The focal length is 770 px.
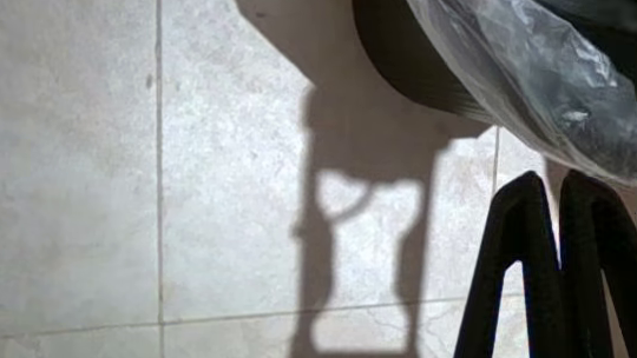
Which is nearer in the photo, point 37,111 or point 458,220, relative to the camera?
point 37,111

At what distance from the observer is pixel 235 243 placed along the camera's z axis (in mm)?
667

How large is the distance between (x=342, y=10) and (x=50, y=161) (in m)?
0.260

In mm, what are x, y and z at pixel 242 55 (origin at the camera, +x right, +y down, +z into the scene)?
(-61, -98, 653)

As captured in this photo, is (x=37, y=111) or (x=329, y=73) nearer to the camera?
(x=37, y=111)

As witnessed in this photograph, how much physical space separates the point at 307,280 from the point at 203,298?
0.291 ft

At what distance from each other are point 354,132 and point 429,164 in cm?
8.0

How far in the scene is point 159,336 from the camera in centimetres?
65.6

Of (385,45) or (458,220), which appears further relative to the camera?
(458,220)

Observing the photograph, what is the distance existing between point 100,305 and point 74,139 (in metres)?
0.130

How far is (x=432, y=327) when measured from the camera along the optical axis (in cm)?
73.2

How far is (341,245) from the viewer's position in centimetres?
69.6

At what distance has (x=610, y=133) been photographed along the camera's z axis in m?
0.399

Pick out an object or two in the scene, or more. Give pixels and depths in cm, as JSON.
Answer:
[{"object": "bin", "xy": [389, 42], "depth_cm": 64.4}]

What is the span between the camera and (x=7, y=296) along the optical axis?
619 mm

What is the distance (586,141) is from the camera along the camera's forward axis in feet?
1.311

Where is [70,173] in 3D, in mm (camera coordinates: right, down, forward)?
(-184, -2, 623)

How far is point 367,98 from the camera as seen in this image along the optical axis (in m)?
0.689
